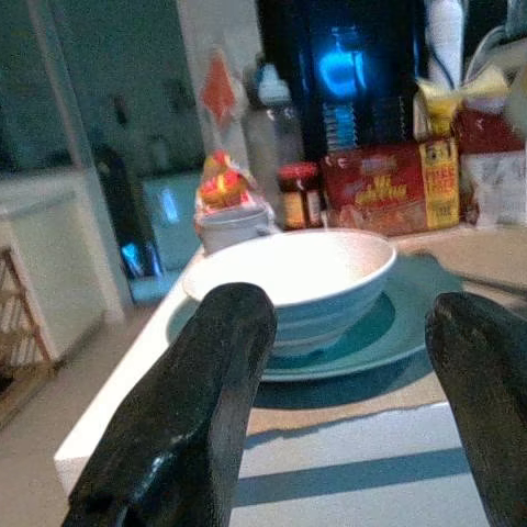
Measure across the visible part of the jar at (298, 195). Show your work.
True size: about 5.4 cm
Edge pixels: (282, 196), (320, 194)
Size in the image = sqrt((320 - 282)^2 + (196 - 194)^2) = 38 px
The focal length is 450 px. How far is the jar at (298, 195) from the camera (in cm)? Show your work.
Distance = focal length * true size / size in the image = 450 * 5.4 / 38 = 63.9 cm
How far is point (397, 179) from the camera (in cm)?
56.9
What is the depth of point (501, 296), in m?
0.379
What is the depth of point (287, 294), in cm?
37.3
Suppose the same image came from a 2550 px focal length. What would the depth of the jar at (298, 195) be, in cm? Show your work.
Distance = focal length * true size / size in the image = 2550 * 5.4 / 38 = 362.4 cm
